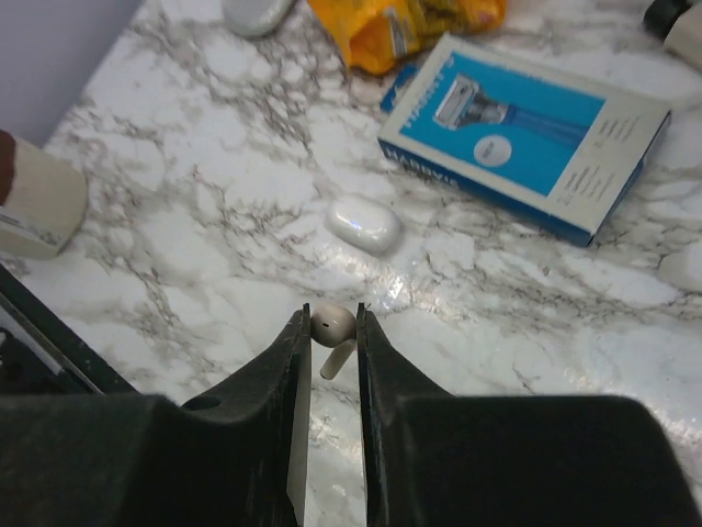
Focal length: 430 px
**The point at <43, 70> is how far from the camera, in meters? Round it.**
Looks like 0.55 m.

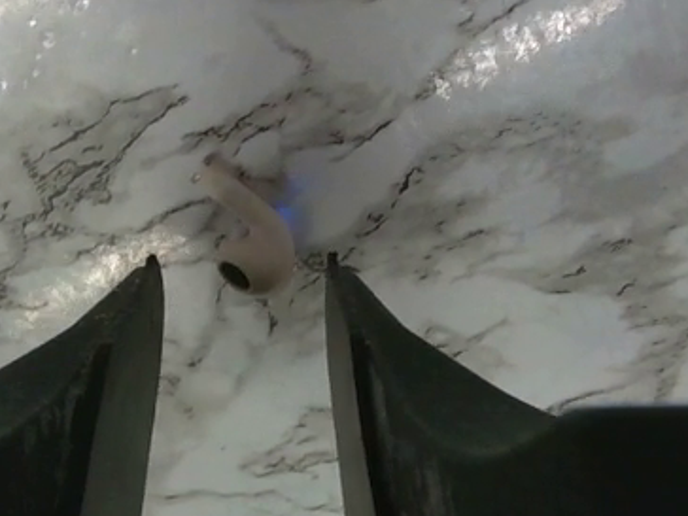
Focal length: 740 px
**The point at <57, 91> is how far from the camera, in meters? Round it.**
Looks like 0.15 m.

